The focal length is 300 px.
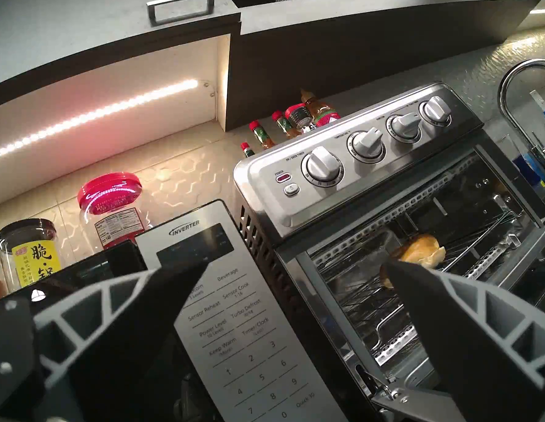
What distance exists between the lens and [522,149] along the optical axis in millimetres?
900

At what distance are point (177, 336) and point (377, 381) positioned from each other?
18.3 centimetres

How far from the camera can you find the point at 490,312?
68 mm

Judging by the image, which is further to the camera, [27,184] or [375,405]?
[27,184]

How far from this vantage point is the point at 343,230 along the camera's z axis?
0.337 meters

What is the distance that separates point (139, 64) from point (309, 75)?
42.2 cm

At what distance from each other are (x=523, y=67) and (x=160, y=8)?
3.633ft

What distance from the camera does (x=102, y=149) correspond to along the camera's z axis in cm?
65.8

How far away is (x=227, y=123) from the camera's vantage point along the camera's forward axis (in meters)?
0.743

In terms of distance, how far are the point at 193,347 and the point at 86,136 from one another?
54.4 cm

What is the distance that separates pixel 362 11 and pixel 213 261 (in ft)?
2.126

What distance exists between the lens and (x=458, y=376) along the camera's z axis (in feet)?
0.234

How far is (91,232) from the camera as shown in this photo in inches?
20.19

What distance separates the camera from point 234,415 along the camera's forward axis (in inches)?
9.00

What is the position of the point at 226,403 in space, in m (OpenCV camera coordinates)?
(-0.037, 0.153, 0.231)

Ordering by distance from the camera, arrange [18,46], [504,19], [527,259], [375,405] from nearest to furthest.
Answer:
[375,405] < [527,259] < [18,46] < [504,19]

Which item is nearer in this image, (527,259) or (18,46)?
(527,259)

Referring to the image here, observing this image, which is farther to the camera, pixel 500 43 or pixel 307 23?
pixel 500 43

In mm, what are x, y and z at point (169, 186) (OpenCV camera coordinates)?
(-242, -55, 703)

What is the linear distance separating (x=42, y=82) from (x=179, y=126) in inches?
14.12

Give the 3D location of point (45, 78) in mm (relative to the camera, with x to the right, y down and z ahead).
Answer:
(-333, -187, 386)

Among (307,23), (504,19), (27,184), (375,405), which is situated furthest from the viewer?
(504,19)

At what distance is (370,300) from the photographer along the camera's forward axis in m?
0.331
